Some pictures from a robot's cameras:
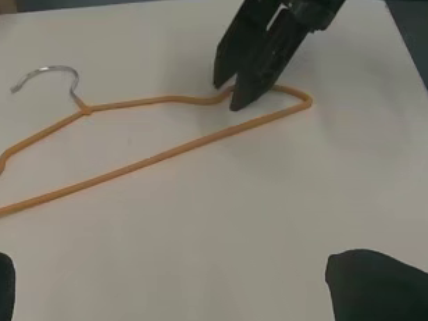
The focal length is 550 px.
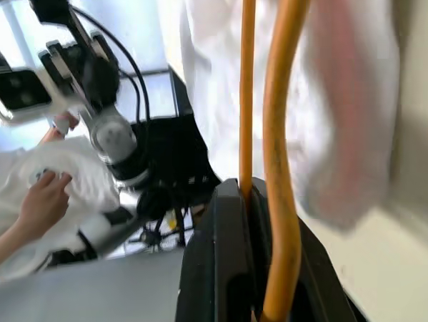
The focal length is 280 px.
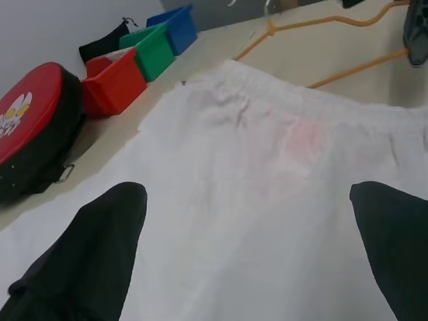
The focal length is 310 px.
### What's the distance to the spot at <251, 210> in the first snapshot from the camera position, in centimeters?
31.2 cm

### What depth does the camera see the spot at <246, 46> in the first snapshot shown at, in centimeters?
39.1 cm

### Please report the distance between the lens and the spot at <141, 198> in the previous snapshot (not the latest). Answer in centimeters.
41.1 cm

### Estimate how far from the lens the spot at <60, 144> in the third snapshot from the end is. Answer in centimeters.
37.9 cm

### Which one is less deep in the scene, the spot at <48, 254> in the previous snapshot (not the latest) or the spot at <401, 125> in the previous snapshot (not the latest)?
The spot at <401, 125> in the previous snapshot (not the latest)

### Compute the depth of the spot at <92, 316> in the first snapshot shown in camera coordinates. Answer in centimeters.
25.2 cm

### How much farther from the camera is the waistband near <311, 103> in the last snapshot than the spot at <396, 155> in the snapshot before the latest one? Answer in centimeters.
21.4 cm

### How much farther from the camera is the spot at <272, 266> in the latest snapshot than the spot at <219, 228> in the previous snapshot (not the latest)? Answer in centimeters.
12.7 cm

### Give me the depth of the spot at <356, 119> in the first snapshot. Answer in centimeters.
38.2 cm

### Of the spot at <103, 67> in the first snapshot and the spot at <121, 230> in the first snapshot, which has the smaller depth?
The spot at <121, 230> in the first snapshot

